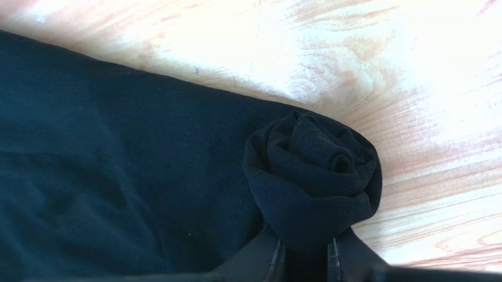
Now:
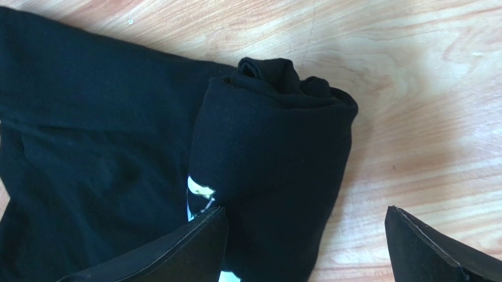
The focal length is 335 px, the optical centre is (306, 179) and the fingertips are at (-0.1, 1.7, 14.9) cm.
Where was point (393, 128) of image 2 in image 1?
[361, 130]
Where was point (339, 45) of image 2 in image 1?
[292, 39]
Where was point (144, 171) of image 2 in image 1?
[82, 193]
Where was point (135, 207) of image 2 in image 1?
[79, 229]
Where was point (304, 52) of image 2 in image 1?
[254, 49]
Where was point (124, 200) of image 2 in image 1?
[65, 222]
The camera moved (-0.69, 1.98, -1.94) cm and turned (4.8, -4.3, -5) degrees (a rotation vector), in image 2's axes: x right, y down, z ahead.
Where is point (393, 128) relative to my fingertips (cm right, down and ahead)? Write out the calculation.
In image 1: (361, 130)
Lens distortion: small
Corrected for the turn = (361, 130) rotated by (-4.8, 4.3, 5) degrees = (390, 164)
Shift in y = 164 - 128 = 36 px
Pixels from centre = 164 - 179 = -15 px
Depth = (focal length * move down - pixels from centre * move ahead) / shift = (335 * 1.98 - (-15) * (-1.94)) / 36 = (663.3 - 29.1) / 36 = 634.2 / 36 = 17.6 cm
Right of the camera = (x - centre x) * depth / focal length = (393 - 306) * 17.6 / 335 = 4.6 cm
Down from the camera = (y - centre y) * depth / focal length = (128 - 179) * 17.6 / 335 = -2.7 cm
Offset = (right, down, depth) - fingertips = (4.6, -2.7, 17.6) - (-0.1, 1.7, 14.9) = (4.7, -4.4, 2.7) cm
If I closed now, would that point be between the fingertips? no
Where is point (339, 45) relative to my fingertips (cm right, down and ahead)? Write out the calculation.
In image 1: (292, 39)
Lens distortion: small
Corrected for the turn = (292, 39) rotated by (-4.8, 4.3, 5) degrees = (328, 71)
Shift in y = 71 - 45 = 26 px
Pixels from centre = 71 - 179 = -108 px
Depth = (focal length * move down - pixels from centre * move ahead) / shift = (335 * 1.98 - (-108) * (-1.94)) / 26 = (663.3 - 209.52) / 26 = 453.78 / 26 = 17.5 cm
Right of the camera = (x - centre x) * depth / focal length = (339 - 306) * 17.5 / 335 = 1.7 cm
Down from the camera = (y - centre y) * depth / focal length = (45 - 179) * 17.5 / 335 = -7.0 cm
Offset = (right, down, depth) - fingertips = (1.7, -7.0, 17.5) - (-0.1, 1.7, 14.9) = (1.8, -8.7, 2.6) cm
If I closed now, would that point be between the fingertips? no
